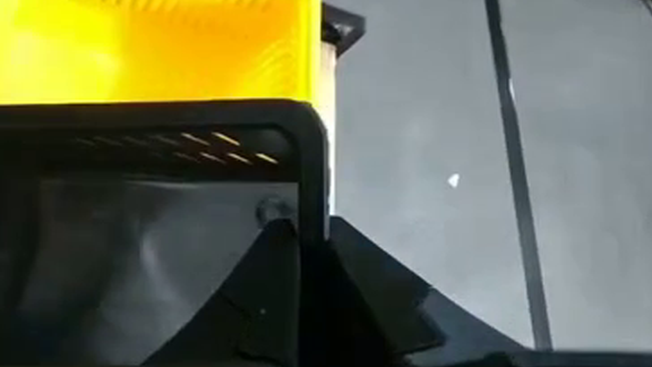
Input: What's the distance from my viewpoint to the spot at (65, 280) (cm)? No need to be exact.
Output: Approx. 16 cm
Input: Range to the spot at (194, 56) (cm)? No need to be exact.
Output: Approx. 32 cm
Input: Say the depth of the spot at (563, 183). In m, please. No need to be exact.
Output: Approx. 2.18 m
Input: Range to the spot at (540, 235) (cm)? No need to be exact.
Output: Approx. 202 cm
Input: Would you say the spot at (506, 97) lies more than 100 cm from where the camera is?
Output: Yes
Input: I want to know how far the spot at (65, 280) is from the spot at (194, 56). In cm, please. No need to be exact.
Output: Approx. 19 cm
